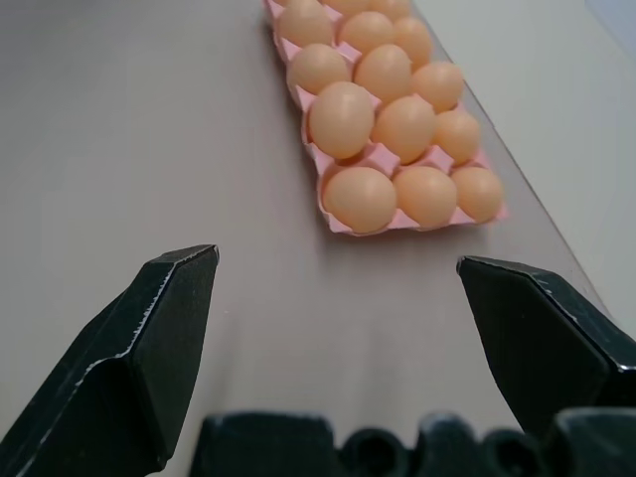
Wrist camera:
Q: Okay, how far behind the surface at 520,401 does the surface at 330,20 sit in inches?
A: approximately 8.8 inches
Q: Calculate the distance from the surface at 520,401 to the surface at 373,54. [inches]
A: approximately 10.2 inches
Q: From this vantage point, how far off is the surface at 373,54 in inches?
A: approximately 11.0 inches
Q: Range to the surface at 113,320 in inches?
A: approximately 2.4 inches
Q: hey which is further back, the surface at 144,378 or the surface at 412,107
A: the surface at 412,107
